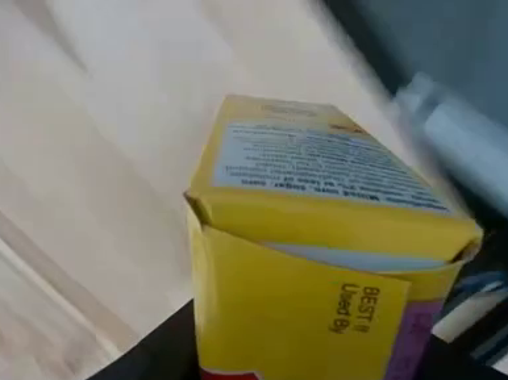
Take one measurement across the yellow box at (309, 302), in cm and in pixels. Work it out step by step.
True size ≈ 3.6 cm
Endpoints: (192, 247), (421, 355)
Apparent size = √((421 − 192)² + (355 − 247)²) = 253 px
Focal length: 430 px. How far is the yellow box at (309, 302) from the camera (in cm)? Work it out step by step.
Depth = focal length × true size ÷ apparent size = 430 × 3.6 ÷ 253 = 6.1 cm
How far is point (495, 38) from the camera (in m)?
0.243
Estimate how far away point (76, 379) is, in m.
0.271
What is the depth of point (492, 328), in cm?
27.4
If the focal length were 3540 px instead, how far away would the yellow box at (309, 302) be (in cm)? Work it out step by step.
Depth = focal length × true size ÷ apparent size = 3540 × 3.6 ÷ 253 = 50.4 cm
